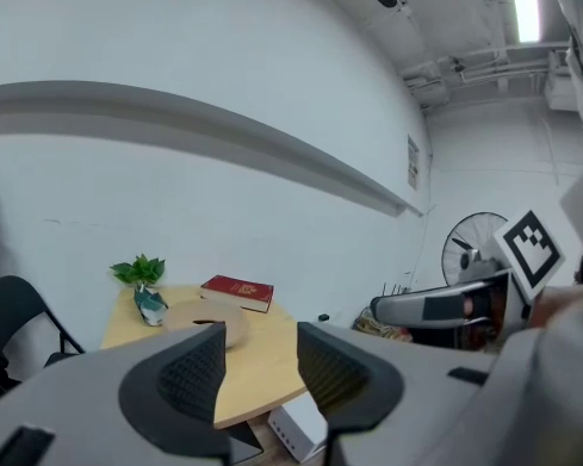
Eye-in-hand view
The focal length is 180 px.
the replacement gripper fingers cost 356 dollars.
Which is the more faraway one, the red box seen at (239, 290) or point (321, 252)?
point (321, 252)
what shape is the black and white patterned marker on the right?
square, tilted like a diamond
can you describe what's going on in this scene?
a gripper with two dark ridged fingers is pointed toward a light wooden table with a leafy green plant, a thick red book-like object and a flat round item on it. another robot arm with a black and white marker is on the right, and there's a black chair on the left. the room has plain white walls and a high ceiling with exposed pipes.
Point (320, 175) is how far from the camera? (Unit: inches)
44.8
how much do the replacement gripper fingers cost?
356 dollars
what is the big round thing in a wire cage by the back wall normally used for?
blowing air to cool the room
